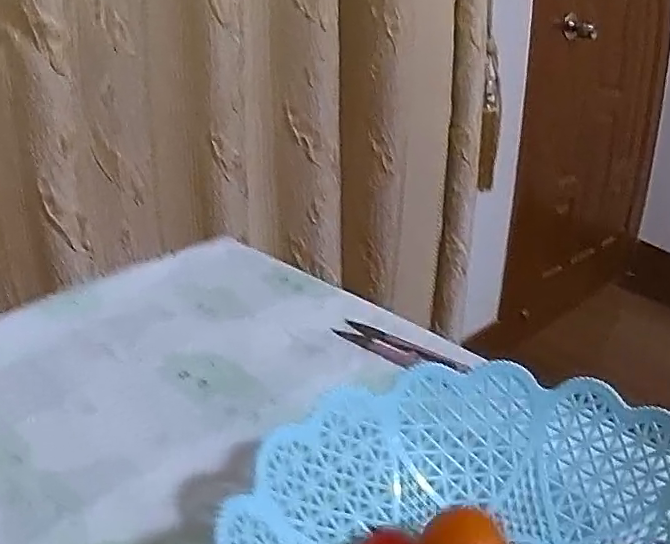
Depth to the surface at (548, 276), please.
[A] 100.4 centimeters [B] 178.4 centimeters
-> B
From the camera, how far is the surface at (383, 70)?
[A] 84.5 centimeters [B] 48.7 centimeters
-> A
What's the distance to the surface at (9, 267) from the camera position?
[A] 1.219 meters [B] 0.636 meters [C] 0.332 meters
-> B
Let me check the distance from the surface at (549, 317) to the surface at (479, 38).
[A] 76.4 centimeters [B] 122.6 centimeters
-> B
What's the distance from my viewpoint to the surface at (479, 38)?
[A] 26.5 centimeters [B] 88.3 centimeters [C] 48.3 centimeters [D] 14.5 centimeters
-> B
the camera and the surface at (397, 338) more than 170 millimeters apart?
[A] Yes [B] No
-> A
